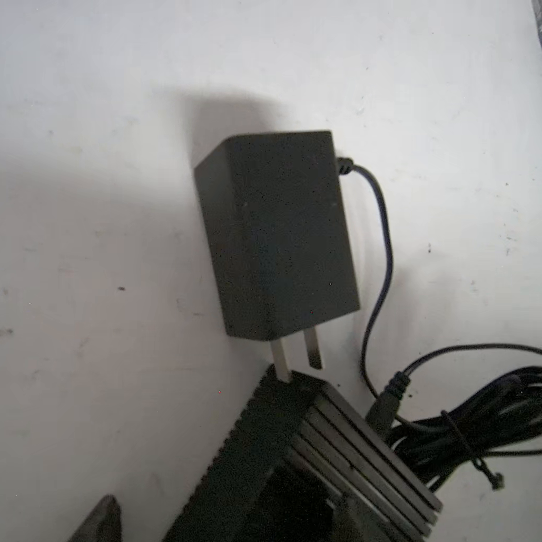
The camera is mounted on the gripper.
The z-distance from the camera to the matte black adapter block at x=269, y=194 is four inches.
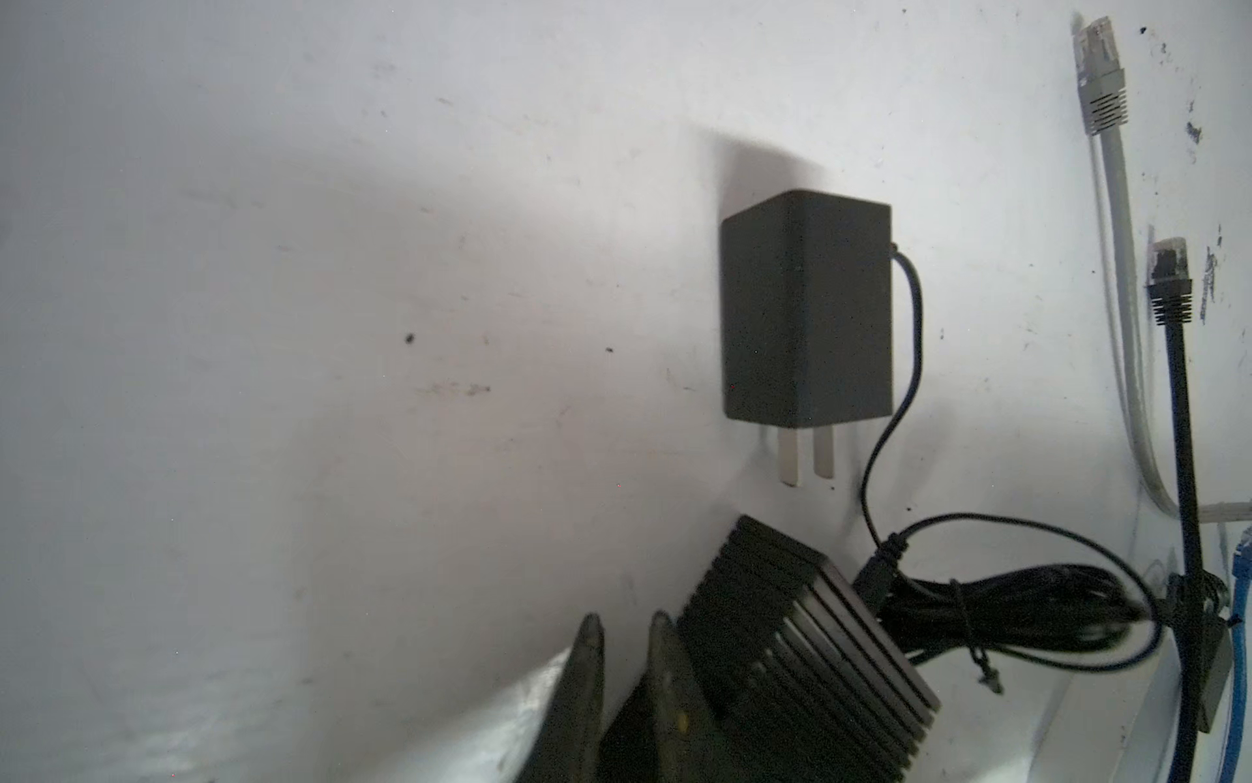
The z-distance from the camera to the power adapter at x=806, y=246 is four inches.
